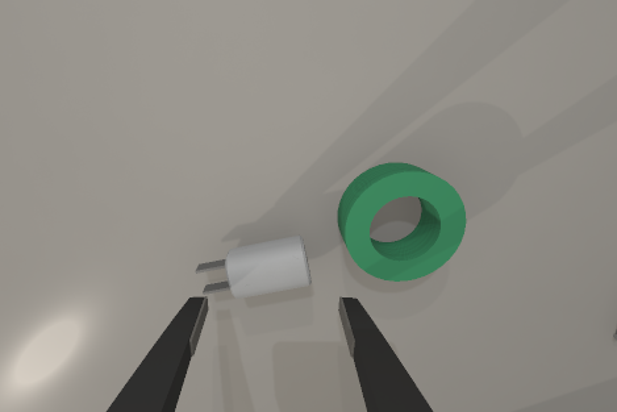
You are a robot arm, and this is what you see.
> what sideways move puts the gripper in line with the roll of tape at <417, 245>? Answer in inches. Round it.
Best guess: 3 inches right.
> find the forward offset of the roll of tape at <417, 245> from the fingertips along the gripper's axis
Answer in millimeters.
15 millimeters in the pointing direction.
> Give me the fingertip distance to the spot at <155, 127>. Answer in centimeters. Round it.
approx 10 centimeters
